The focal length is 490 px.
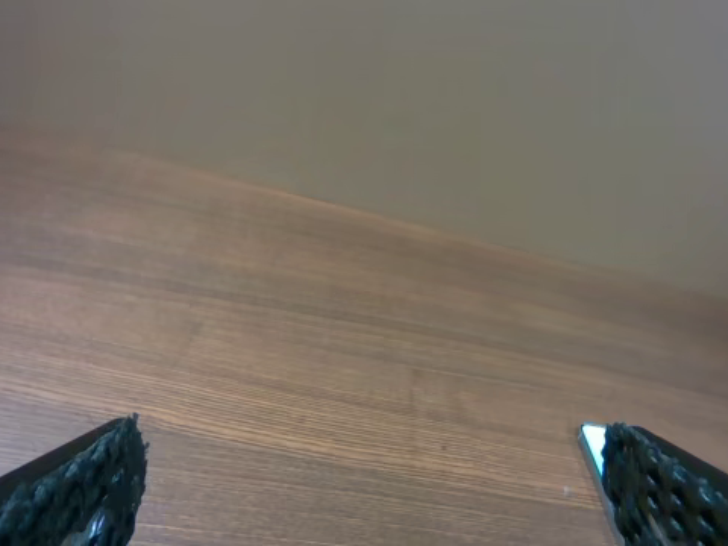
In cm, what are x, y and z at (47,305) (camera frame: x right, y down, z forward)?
(-22.1, 2.3, 35.2)

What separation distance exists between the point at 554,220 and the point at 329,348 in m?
0.387

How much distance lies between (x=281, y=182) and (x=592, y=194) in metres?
0.392

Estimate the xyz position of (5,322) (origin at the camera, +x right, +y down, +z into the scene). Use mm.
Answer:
(-234, 32, 329)

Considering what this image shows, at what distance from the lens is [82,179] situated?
51.9 cm

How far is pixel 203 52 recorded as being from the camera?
0.544 m

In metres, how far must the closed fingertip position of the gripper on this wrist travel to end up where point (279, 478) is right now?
0.207

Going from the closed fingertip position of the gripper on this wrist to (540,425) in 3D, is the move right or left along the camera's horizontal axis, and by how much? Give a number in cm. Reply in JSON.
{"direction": "right", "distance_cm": 13.2}

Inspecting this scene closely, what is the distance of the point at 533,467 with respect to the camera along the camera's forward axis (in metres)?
0.328

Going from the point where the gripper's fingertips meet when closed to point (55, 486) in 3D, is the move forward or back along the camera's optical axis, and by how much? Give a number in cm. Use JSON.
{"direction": "back", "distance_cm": 2.3}

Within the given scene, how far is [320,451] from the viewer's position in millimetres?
301

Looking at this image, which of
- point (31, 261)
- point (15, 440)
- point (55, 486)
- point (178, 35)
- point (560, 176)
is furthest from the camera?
point (560, 176)

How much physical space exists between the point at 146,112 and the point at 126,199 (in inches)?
5.22

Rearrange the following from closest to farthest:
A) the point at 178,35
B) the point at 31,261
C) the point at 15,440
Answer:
the point at 15,440
the point at 31,261
the point at 178,35

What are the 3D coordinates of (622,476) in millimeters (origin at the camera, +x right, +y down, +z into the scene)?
(50, 39, 91)

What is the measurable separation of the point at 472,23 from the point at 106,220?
41.9cm

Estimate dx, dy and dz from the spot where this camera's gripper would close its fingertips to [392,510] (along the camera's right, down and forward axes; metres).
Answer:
(0.013, 0.101, 0.182)

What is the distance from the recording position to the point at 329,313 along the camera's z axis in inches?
16.75

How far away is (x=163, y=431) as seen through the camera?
0.942ft

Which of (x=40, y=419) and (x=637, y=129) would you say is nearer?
(x=40, y=419)

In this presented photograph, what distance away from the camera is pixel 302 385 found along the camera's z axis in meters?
0.344

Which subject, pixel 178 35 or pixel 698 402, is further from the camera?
pixel 178 35

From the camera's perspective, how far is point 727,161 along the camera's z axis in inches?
22.85

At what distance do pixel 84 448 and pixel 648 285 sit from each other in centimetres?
71.7

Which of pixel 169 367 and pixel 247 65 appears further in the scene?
pixel 247 65

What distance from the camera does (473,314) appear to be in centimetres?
48.0

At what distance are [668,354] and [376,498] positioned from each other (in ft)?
1.280
